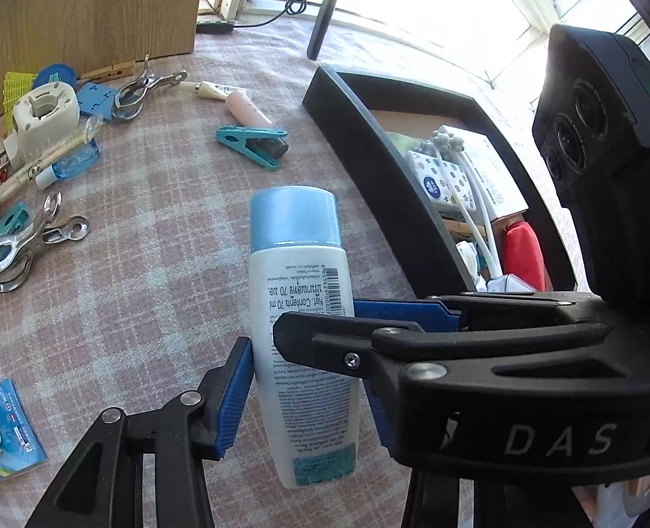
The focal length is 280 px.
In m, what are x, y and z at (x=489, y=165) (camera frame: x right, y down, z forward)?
(0.199, -0.118, 0.279)

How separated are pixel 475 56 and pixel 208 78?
0.84m

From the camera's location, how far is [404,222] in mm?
194

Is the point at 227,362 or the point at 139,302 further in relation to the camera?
the point at 139,302

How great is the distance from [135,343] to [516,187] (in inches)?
16.55

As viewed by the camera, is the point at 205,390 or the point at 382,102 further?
the point at 382,102

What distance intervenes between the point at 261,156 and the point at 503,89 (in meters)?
1.11

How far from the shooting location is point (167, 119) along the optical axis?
173 millimetres

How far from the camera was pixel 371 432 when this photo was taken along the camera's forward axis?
0.513 ft

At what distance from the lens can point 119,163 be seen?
147 millimetres

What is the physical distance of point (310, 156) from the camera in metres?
0.21

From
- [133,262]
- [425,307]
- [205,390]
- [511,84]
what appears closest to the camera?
[205,390]

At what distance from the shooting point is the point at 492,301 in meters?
0.10

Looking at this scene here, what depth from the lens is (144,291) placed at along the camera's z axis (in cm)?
13.2

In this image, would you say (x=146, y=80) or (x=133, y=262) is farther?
(x=146, y=80)

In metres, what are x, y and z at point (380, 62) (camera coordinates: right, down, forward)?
(0.092, -0.317, 0.351)

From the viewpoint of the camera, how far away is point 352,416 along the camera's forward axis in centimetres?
10.4

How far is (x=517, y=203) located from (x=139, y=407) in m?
0.40

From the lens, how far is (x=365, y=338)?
78 mm

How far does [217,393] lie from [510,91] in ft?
4.34

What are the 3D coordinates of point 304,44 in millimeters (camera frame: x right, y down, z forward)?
(-22, -294, 289)

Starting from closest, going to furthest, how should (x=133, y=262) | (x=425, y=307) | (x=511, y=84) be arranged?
(x=425, y=307)
(x=133, y=262)
(x=511, y=84)

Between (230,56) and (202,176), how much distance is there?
17.6 centimetres
